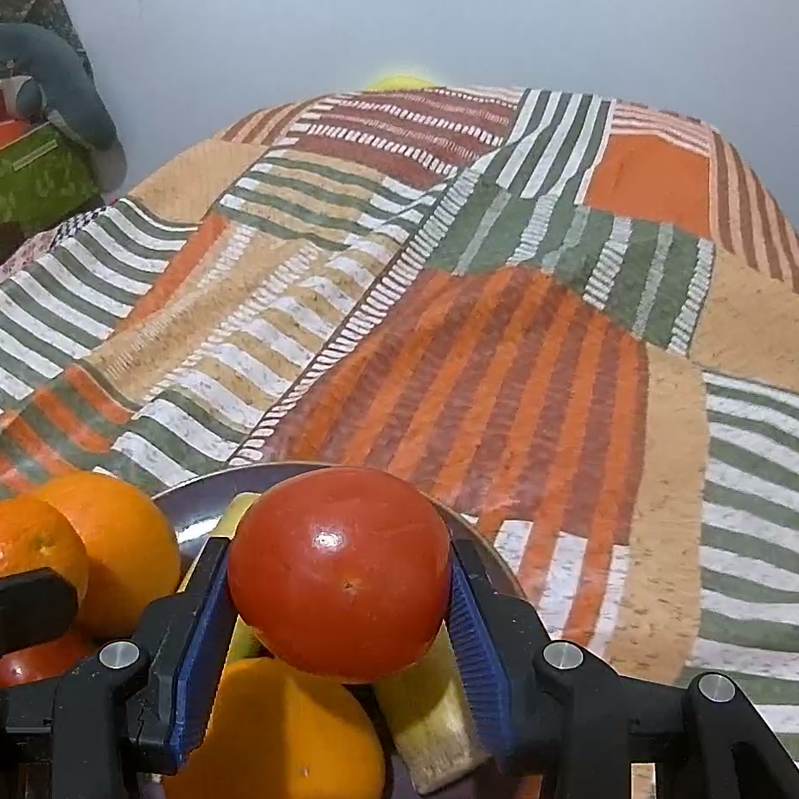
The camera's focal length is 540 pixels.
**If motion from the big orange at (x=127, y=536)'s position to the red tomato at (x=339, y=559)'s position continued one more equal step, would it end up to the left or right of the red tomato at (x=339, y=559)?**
right

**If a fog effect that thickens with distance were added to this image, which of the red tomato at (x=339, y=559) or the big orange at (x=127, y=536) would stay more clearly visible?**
the red tomato

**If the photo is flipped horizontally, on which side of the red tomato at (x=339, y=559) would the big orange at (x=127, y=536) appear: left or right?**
right

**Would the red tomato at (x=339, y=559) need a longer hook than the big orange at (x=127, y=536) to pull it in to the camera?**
no

